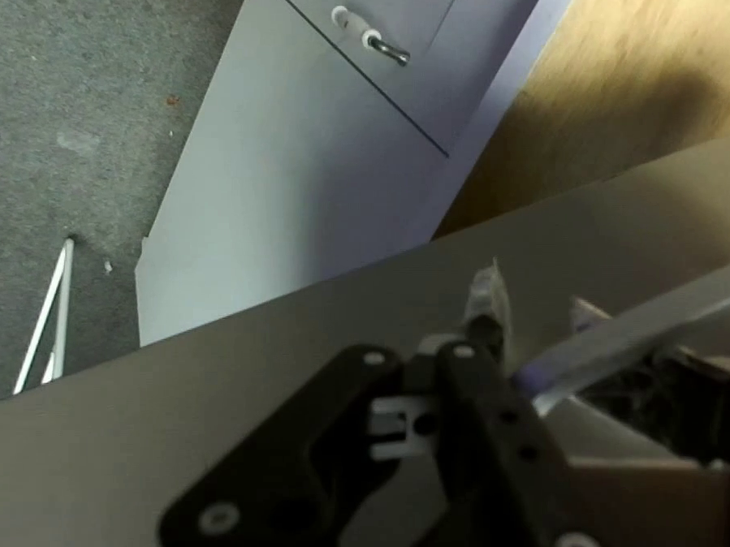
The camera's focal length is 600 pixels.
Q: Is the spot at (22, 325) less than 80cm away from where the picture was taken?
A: No
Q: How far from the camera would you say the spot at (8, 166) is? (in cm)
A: 119cm
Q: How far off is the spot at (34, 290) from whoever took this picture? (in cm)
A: 136cm
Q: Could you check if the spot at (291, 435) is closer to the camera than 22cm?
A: Yes
